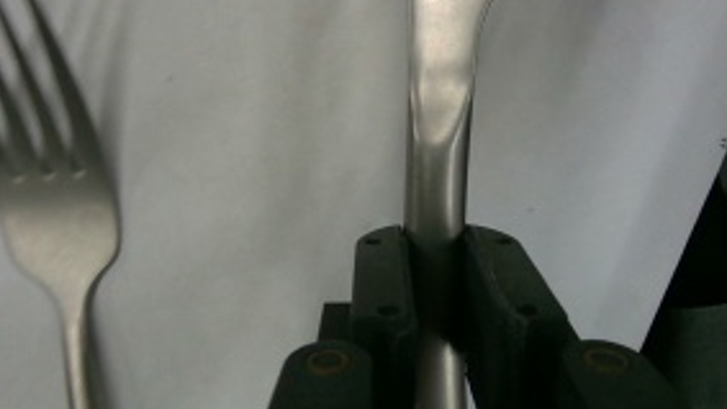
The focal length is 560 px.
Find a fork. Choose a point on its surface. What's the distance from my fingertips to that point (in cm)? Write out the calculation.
Where the fingertips would meet: at (435, 271), depth: about 11.4 cm
Fork: at (50, 181), depth: about 12.0 cm
Forward = object depth - fingertip depth = 12.0 - 11.4 = 0.6 cm
Right of the fingertips: about -8.3 cm
Down from the fingertips: about -1.9 cm
Distance = sqrt(forward^2 + right^2 + down^2) = sqrt(0.6^2 + (-8.3)^2 + (-1.9)^2) = 8.5 cm
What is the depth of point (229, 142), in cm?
12.8
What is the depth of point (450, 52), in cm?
8.3
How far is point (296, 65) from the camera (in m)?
0.130
